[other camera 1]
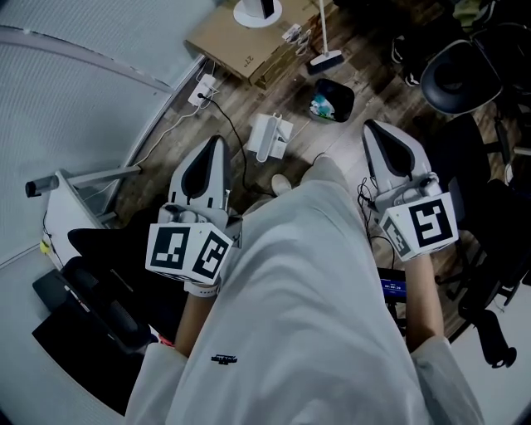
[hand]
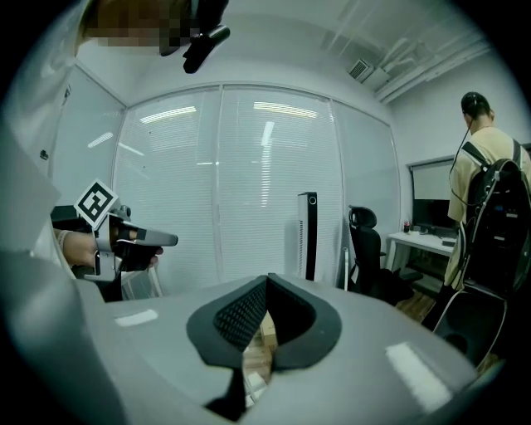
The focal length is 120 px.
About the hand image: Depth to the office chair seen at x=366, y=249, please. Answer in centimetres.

about 74.4 cm

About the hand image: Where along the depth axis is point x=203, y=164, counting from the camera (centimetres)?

about 92.3 cm

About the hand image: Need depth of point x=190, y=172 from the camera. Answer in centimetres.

about 91.1 cm

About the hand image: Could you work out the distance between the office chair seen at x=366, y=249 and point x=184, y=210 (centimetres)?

about 143.0 cm

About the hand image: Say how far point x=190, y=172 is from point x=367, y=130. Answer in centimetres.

about 198.6 cm

